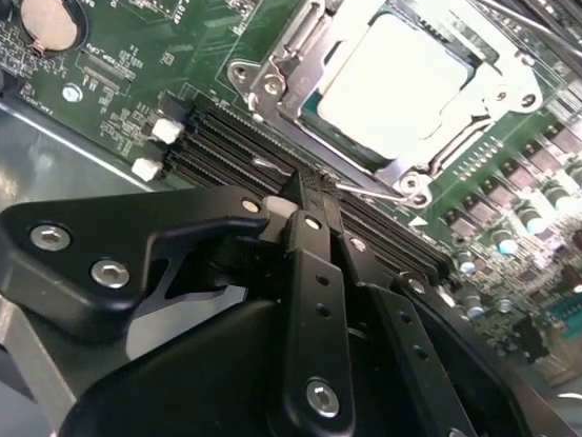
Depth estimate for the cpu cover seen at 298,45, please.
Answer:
Around 146 mm.
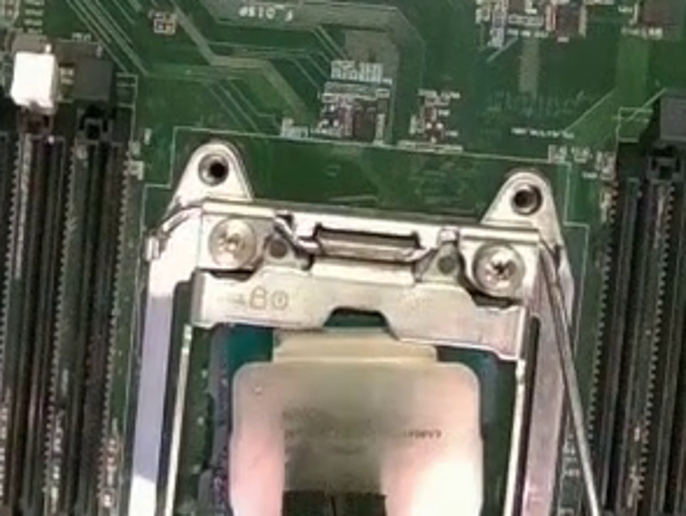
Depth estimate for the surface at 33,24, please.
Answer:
Around 161 mm.
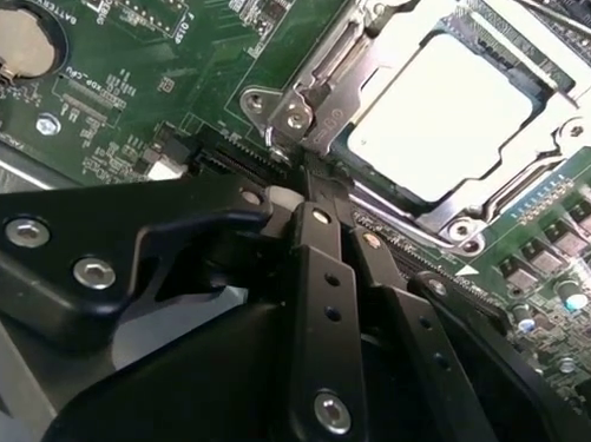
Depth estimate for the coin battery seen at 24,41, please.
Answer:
Around 130 mm.
